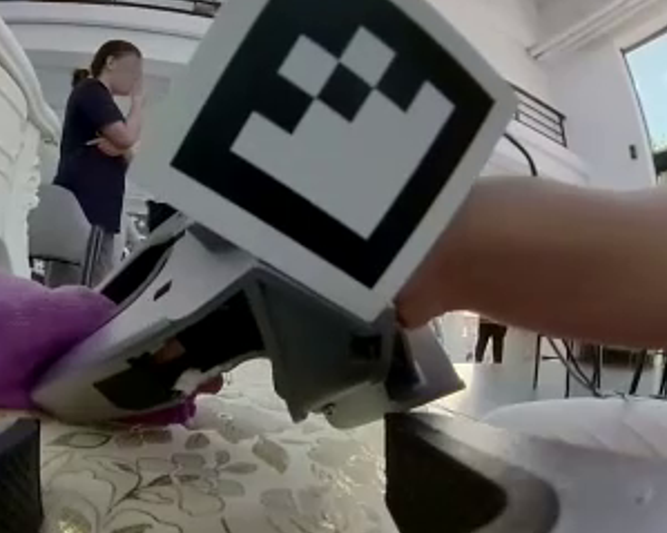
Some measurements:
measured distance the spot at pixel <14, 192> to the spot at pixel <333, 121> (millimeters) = 546
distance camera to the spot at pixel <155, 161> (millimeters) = 68
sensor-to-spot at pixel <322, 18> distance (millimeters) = 70
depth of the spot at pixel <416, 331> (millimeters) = 165
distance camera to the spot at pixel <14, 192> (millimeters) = 349
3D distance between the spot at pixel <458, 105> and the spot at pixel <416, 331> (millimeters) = 106
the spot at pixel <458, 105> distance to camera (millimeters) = 88
